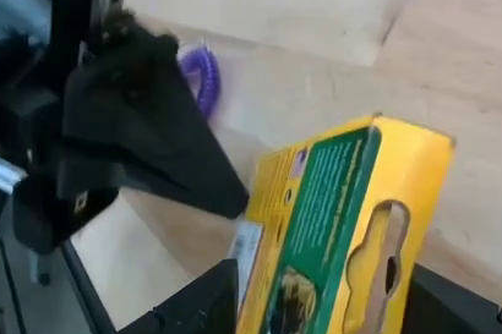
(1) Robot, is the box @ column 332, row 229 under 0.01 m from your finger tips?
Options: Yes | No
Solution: No
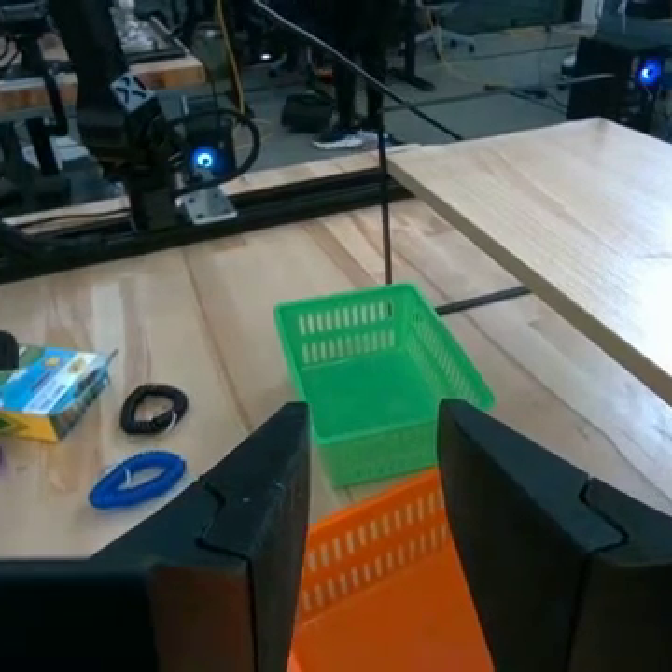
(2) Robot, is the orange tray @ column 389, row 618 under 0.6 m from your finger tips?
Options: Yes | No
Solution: Yes
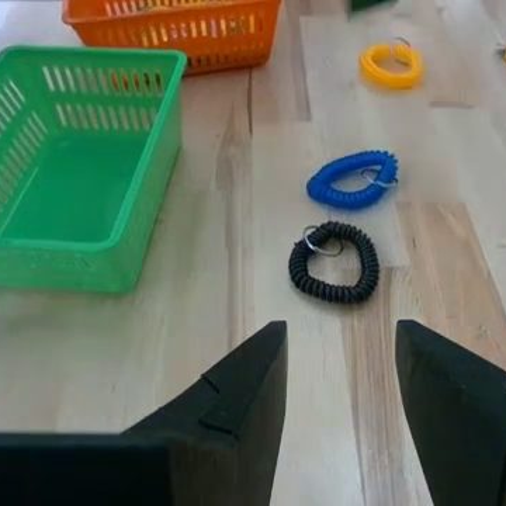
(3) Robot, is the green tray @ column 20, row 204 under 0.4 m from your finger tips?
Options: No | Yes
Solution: Yes
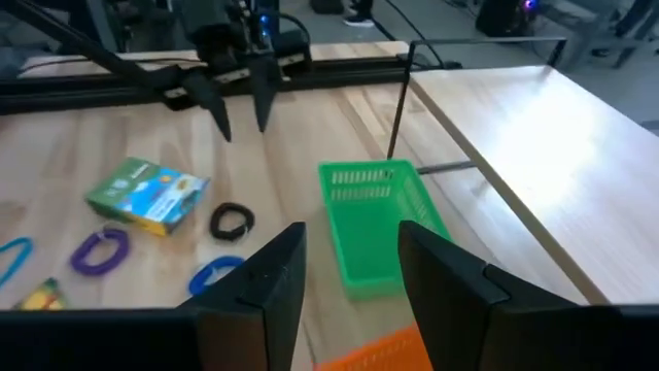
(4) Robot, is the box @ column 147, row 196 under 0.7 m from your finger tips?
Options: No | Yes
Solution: Yes
